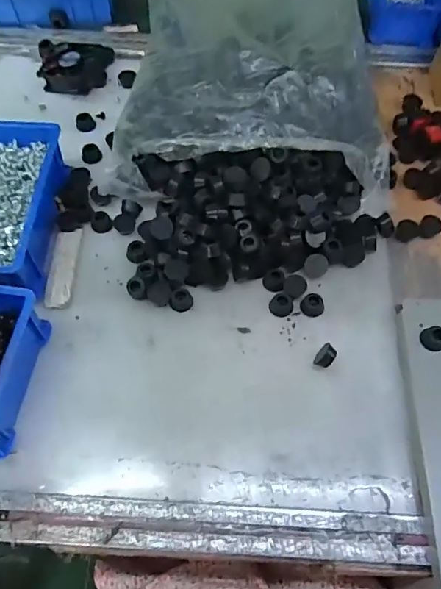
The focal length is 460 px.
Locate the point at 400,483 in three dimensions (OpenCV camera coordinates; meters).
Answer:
(0.161, 0.170, 0.391)

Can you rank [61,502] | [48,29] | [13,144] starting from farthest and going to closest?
[48,29] → [13,144] → [61,502]

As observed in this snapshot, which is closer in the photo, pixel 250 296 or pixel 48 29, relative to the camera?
pixel 250 296

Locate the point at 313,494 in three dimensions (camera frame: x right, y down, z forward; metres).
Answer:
(0.083, 0.178, 0.387)

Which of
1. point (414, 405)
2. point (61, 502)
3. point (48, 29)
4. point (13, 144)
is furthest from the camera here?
point (48, 29)

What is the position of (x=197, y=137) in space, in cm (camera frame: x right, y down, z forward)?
(-2.4, -15.9, 49.7)

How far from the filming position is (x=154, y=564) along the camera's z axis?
0.461 meters

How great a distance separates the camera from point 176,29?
2.048 feet

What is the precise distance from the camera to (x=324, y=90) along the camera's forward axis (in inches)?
20.78

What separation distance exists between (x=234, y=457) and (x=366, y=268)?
0.819 feet

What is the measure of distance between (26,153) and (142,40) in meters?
0.276

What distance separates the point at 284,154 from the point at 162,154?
0.129 metres

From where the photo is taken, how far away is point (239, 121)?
505mm

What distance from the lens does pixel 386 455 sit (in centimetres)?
40.6

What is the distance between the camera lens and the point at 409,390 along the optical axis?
430mm

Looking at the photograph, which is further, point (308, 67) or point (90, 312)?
point (308, 67)

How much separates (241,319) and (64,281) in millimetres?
193

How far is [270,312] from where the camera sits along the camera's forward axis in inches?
18.83

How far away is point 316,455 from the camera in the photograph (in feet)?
1.334

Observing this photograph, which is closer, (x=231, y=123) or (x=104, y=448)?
(x=104, y=448)

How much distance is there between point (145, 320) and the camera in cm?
47.5

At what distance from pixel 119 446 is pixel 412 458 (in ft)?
0.885

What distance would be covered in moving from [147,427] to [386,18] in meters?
0.632
